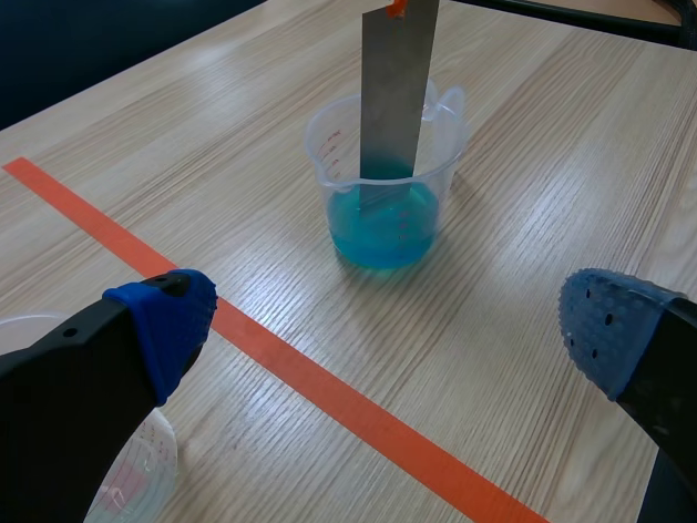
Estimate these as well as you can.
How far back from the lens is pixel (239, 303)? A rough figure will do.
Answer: about 11 in
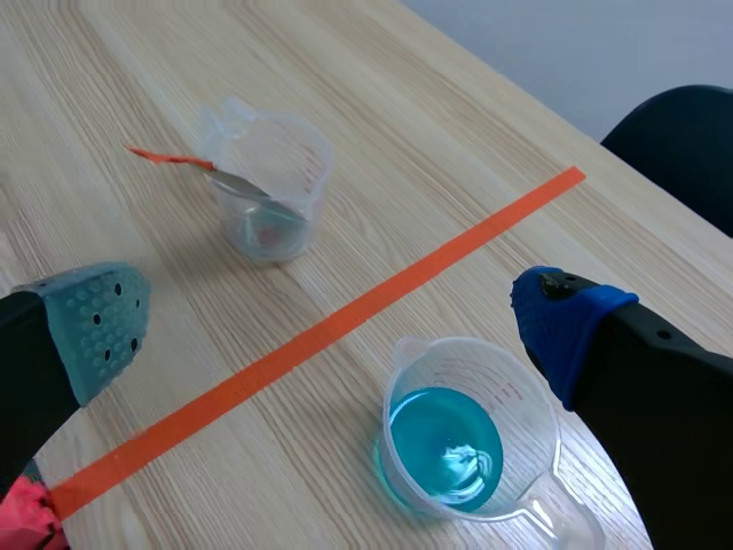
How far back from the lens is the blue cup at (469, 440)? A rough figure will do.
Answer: about 11 in
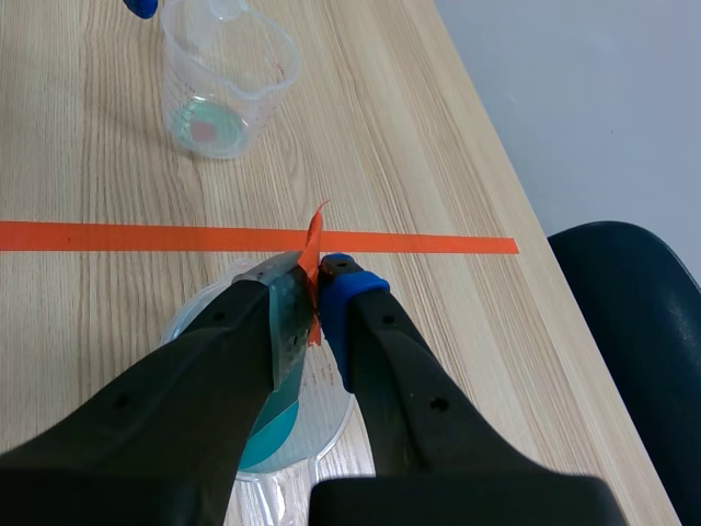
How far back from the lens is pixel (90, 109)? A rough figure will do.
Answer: about 12 in
